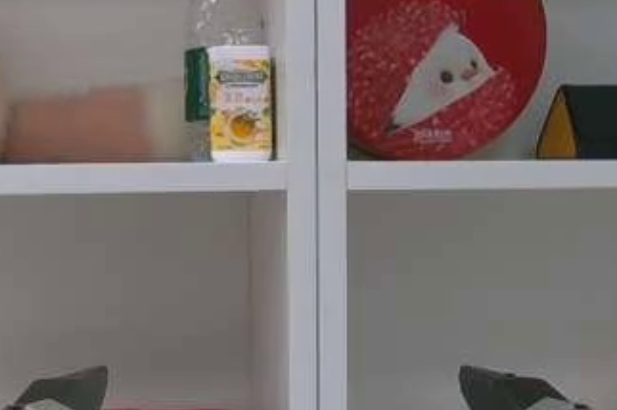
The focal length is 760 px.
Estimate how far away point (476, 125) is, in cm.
65.0
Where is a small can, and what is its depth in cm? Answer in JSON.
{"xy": [240, 68], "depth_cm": 50.9}
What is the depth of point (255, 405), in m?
0.672
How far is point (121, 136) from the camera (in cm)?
63.2
